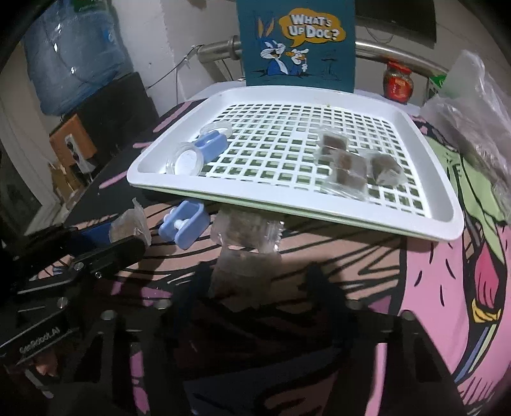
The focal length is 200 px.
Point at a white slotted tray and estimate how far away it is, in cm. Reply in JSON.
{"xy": [275, 122], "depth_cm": 24.1}
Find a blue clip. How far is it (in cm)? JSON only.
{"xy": [183, 226], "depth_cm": 13.8}
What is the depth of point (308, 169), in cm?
17.1
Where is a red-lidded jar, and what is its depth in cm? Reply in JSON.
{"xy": [398, 84], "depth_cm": 29.8}
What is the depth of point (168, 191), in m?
0.15
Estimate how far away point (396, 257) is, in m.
0.12
